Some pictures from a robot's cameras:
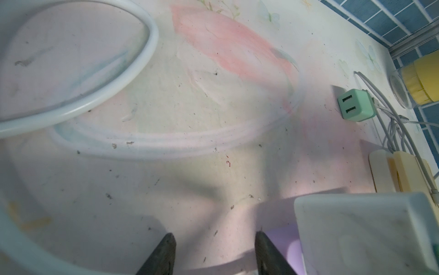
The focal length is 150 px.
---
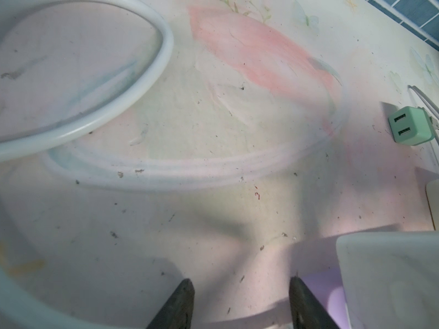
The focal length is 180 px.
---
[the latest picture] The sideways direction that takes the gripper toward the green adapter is right.
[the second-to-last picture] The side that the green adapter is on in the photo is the right.
